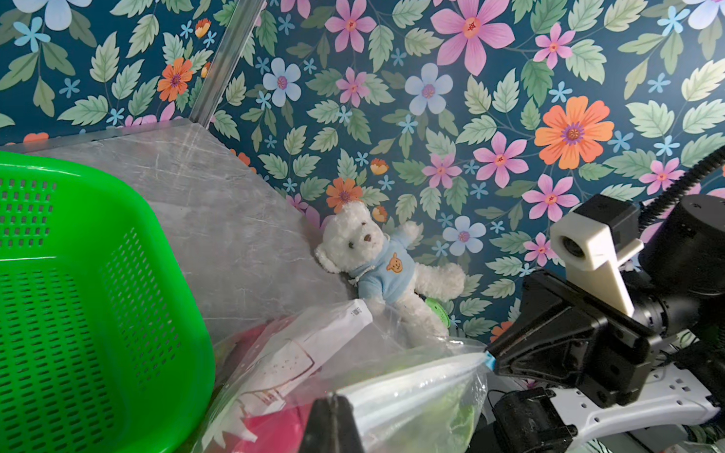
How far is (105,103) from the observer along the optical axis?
479 millimetres

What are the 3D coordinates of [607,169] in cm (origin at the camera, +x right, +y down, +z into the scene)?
(46.2, -10.2, 66.0)

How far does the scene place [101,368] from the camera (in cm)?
28.6

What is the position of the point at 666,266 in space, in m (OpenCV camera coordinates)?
(0.240, 0.030, 0.281)

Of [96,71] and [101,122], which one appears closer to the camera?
[96,71]

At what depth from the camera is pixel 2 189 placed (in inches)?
10.08

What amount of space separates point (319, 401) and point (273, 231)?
0.544 m

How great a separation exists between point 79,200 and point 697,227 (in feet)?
1.732

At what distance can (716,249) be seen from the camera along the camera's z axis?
10.28 inches

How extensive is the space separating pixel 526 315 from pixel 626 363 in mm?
67

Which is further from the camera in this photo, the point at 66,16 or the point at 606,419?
the point at 606,419

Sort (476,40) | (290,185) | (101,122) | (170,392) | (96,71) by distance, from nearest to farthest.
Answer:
(170,392), (96,71), (101,122), (476,40), (290,185)

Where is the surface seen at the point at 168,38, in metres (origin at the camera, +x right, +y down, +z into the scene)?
(-0.322, -0.290, 0.513)

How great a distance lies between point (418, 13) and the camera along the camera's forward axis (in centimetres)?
61.2

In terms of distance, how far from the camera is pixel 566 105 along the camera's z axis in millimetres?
633

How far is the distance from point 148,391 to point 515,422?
44.6 centimetres

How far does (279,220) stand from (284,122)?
223 mm

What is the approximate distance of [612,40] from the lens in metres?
0.588

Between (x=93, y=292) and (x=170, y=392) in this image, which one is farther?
(x=93, y=292)

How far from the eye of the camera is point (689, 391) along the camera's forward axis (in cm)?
43.7

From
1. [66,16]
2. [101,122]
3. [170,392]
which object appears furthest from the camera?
[101,122]

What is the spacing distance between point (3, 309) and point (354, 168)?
592 millimetres

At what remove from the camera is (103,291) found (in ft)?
1.034
